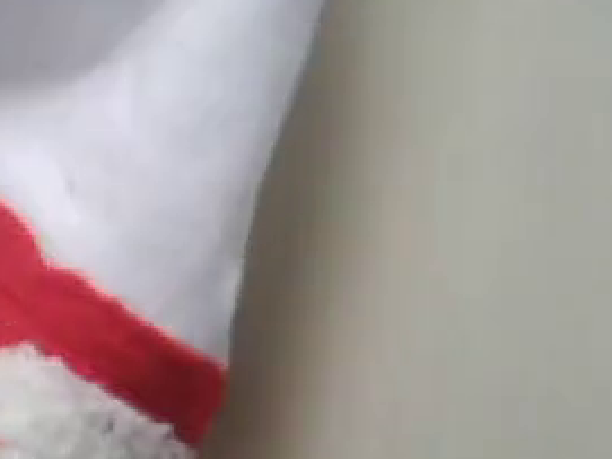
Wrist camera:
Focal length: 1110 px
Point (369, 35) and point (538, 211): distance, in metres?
around 0.037 m
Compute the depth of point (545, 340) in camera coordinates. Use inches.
around 6.5 in
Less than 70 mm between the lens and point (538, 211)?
no
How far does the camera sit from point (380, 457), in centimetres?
around 16.5 cm
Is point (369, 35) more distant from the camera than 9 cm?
yes
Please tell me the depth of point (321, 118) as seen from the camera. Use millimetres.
around 173 mm
